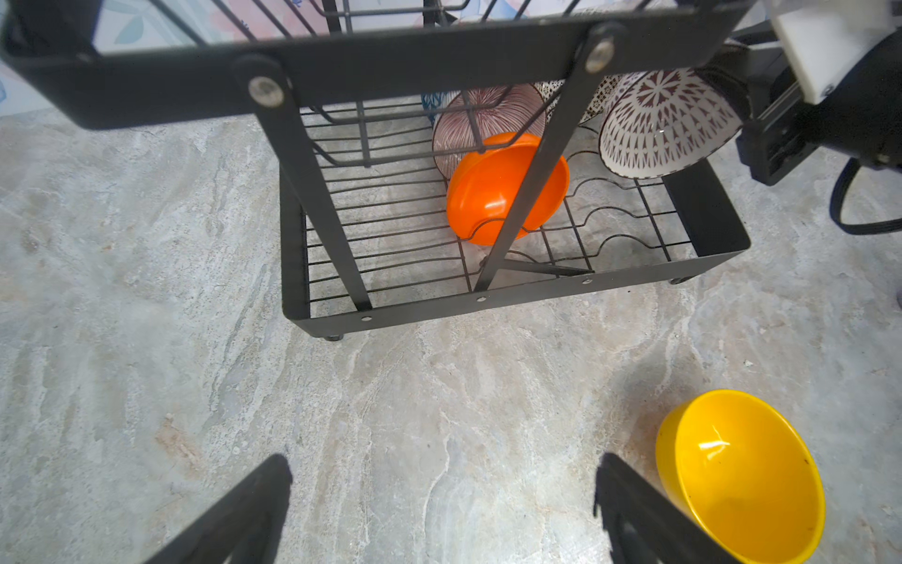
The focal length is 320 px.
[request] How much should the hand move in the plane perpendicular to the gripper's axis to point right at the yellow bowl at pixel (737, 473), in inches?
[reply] Right: 10.1 inches / down: 6.5 inches
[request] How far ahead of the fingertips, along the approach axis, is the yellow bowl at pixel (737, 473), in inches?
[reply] 4.4 inches
